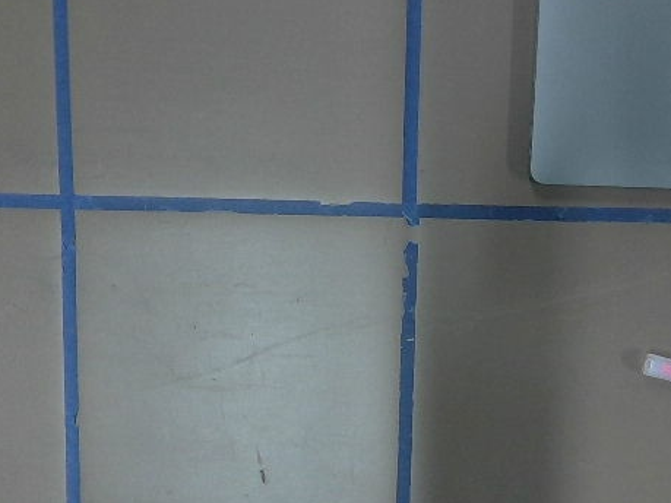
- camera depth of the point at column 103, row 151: 19.2 inches
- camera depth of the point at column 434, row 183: 18.4 inches
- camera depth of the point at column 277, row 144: 18.8 inches
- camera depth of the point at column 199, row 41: 18.8 inches
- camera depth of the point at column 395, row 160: 18.5 inches
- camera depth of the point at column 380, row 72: 18.4 inches
